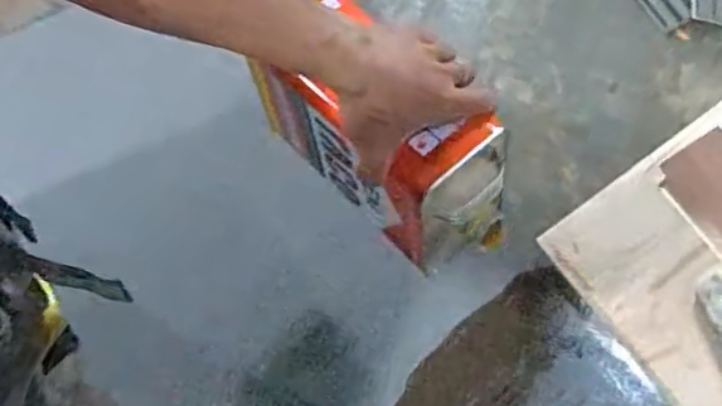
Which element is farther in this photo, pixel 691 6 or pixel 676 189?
pixel 691 6

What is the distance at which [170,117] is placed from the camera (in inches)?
41.12

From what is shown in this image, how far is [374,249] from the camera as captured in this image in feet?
3.21

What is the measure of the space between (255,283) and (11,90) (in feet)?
1.40

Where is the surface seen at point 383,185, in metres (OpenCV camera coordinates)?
(0.019, -0.014, 0.617)

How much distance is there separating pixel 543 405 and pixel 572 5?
41.37 inches

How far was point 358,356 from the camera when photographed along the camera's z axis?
93.6cm

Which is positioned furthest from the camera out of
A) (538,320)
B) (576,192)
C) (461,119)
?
(576,192)

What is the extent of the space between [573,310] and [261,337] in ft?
1.28

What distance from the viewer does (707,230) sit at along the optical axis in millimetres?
976

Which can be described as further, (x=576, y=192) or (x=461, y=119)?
(x=576, y=192)

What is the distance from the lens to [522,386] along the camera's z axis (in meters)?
0.89

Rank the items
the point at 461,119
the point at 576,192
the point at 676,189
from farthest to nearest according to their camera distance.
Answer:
the point at 576,192
the point at 676,189
the point at 461,119

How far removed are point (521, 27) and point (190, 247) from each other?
0.97 metres

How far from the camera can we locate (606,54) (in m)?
1.57

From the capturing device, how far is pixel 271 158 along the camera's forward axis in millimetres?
1022

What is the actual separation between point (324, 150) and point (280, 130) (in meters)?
0.08

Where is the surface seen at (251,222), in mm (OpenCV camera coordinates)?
(-143, 26, 1001)

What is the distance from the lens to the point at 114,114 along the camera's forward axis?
1.05 metres

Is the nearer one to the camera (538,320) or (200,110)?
(538,320)

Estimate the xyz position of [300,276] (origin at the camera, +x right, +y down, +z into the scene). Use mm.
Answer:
(-77, 95, 972)

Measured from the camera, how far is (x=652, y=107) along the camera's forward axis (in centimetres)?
151.4

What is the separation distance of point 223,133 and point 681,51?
103.6cm
